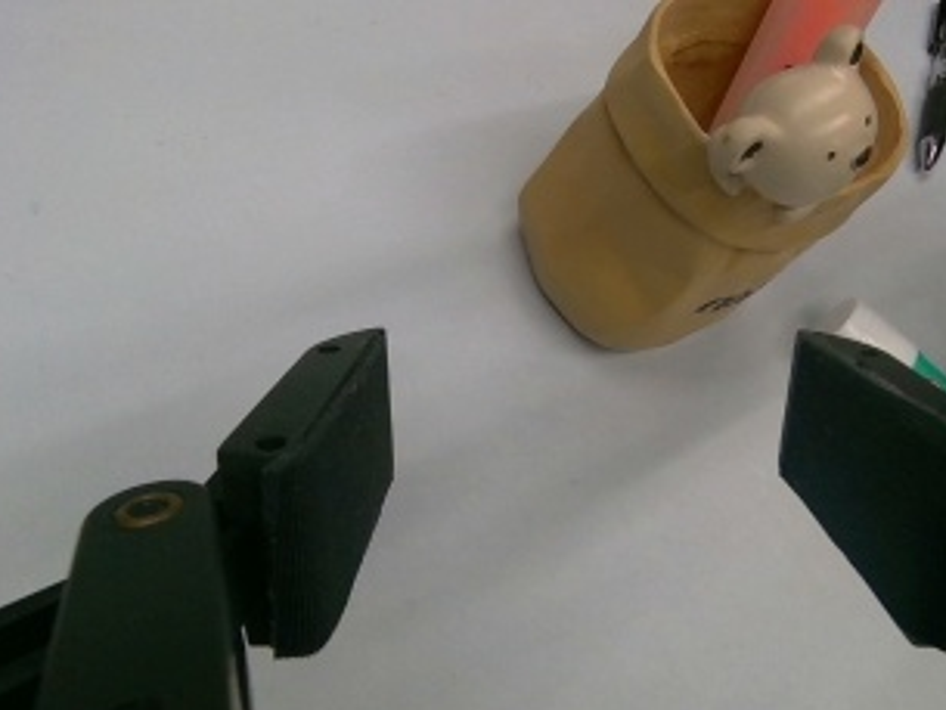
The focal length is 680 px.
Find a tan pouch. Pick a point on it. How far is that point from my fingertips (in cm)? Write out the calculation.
Where the fingertips would meet: pixel (603, 384), depth ≈ 11.2 cm
Tan pouch: pixel (655, 252), depth ≈ 16.9 cm
Forward = object depth − fingertip depth = 16.9 − 11.2 = 5.7 cm
Right of the fingertips ≈ 1.8 cm
Down from the fingertips ≈ -3.2 cm
Straight-line distance = √(forward² + right² + down²) = √(5.7² + 1.8² + (-3.2)²) = 6.8 cm
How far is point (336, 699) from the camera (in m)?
0.151
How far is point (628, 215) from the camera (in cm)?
16.7
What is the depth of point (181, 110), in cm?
19.3
